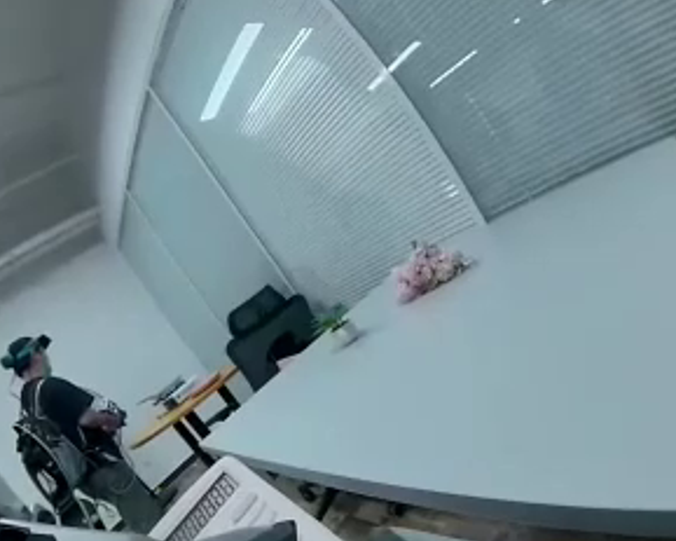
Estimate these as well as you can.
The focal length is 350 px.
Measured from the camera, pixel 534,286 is 18.4 inches away.
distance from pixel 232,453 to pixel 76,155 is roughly 151.3 inches
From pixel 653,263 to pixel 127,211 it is 141.3 inches.
